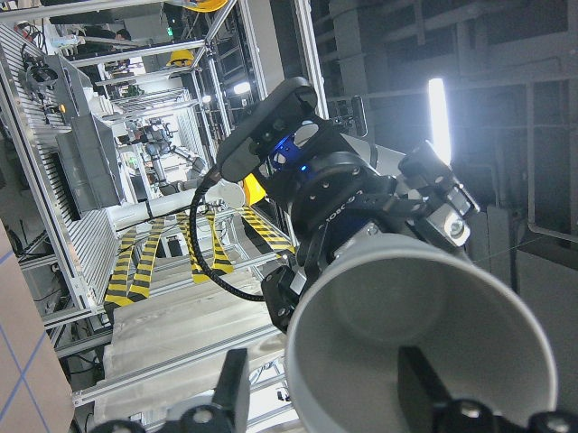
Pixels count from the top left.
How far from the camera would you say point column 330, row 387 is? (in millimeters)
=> ~151 millimeters
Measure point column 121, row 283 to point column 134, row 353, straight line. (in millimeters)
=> ~829 millimeters
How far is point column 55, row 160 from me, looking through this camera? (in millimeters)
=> ~1807 millimeters
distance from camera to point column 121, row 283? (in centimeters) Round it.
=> ~198 centimeters
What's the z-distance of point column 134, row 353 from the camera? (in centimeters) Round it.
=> ~260 centimeters
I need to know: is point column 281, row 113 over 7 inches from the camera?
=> yes
